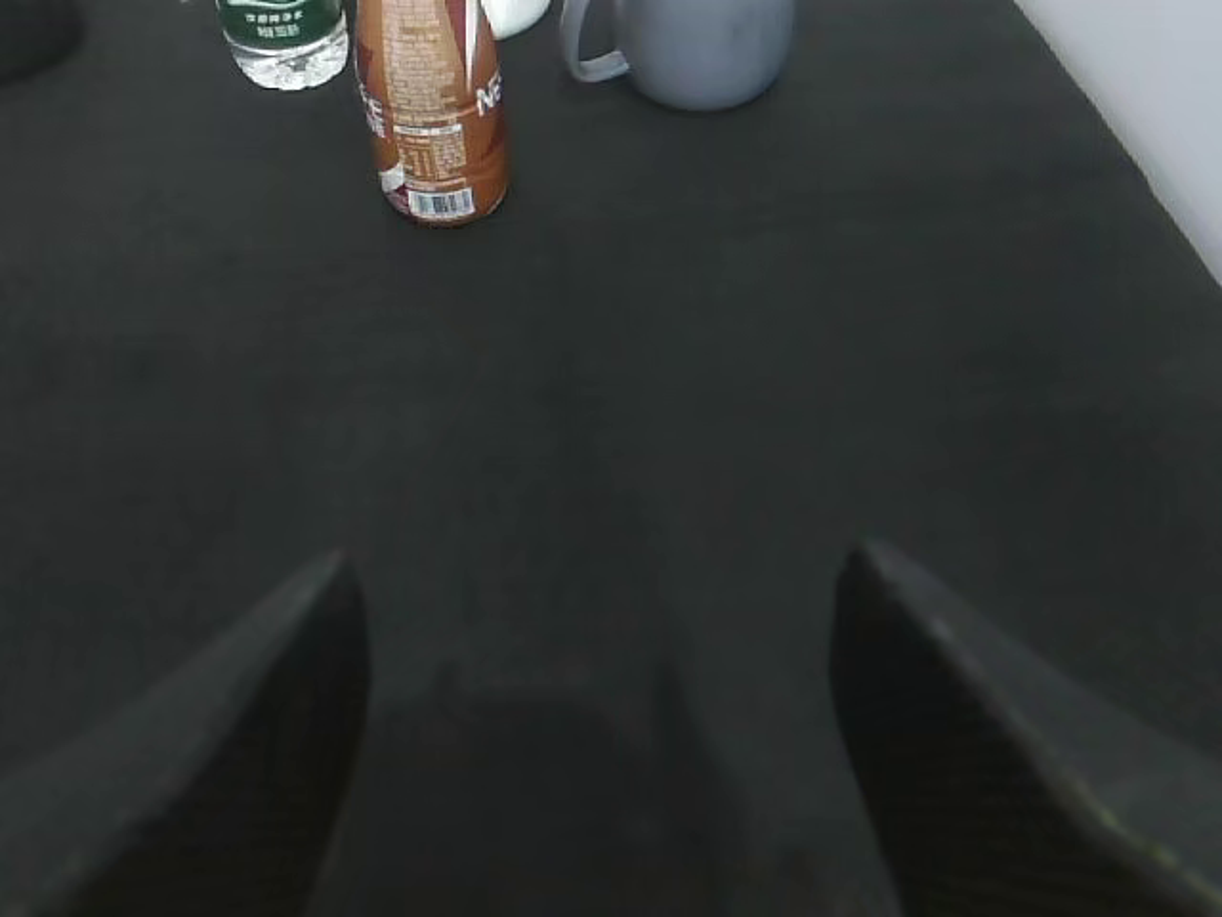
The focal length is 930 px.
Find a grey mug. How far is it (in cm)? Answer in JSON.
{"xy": [699, 42], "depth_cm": 39.9}
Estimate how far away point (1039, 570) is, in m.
0.289
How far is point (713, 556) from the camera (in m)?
0.293
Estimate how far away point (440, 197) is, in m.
0.364
